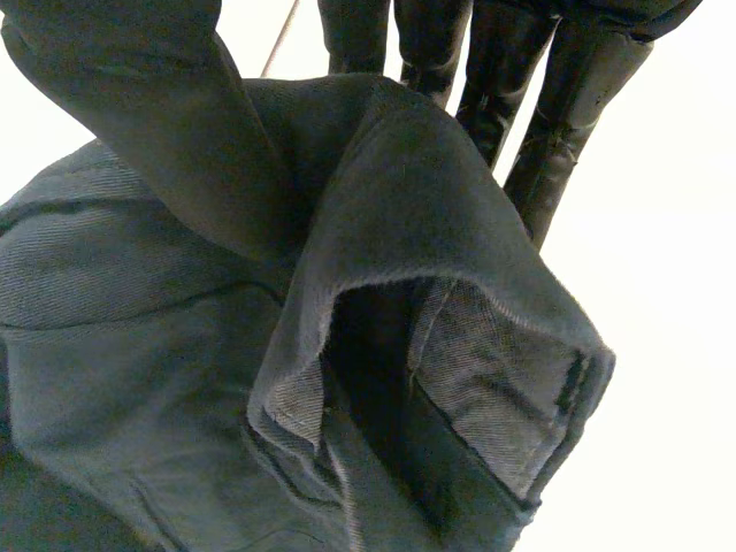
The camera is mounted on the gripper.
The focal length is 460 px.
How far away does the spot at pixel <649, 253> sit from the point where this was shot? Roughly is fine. 0.55 m
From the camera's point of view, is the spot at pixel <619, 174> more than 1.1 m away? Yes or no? no
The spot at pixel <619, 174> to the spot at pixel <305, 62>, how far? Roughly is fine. 0.57 m
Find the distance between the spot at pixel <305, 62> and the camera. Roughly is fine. 0.84 m
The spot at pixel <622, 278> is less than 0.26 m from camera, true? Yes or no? no
